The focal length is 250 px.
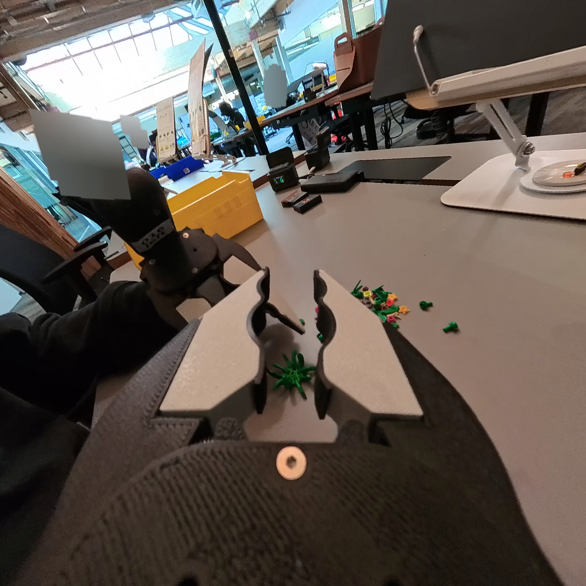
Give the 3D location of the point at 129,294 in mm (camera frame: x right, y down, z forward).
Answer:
(-202, 2, 304)

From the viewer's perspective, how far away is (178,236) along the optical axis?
0.800 ft

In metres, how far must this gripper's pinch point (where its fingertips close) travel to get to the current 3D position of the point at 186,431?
0.11

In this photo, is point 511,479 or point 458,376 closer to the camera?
point 511,479

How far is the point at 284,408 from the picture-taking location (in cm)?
21.0

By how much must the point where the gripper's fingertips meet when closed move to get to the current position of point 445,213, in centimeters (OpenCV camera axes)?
(20.9, -9.4, 18.5)

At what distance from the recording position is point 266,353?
0.864 ft

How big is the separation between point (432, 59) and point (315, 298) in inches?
13.87

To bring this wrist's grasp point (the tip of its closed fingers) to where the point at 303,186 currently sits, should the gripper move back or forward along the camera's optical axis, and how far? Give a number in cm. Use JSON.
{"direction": "forward", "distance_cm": 43.9}

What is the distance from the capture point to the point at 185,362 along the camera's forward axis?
0.250ft

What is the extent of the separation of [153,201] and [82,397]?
0.30m

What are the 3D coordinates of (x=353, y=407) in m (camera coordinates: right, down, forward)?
(0.016, 0.031, 0.066)

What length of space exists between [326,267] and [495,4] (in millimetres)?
295

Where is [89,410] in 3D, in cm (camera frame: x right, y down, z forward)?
(-26.5, 15.3, 32.0)

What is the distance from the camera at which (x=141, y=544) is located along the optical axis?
40mm

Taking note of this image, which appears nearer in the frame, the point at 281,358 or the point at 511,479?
the point at 511,479

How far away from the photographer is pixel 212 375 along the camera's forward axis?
0.07 m

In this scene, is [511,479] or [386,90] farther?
[386,90]

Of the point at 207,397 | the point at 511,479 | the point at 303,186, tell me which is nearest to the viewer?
the point at 207,397

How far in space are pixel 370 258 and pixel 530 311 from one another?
165mm

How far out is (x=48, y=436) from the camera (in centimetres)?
25.1

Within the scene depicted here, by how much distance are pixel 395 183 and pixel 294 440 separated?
1.565 ft

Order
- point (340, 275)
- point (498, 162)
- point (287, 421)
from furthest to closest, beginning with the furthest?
1. point (498, 162)
2. point (340, 275)
3. point (287, 421)

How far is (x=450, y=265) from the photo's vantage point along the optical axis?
263mm

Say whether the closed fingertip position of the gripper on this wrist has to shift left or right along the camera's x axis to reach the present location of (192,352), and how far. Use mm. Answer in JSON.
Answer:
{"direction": "left", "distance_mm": 33}

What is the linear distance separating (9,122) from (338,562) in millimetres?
8320

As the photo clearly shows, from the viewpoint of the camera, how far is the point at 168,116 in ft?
6.87
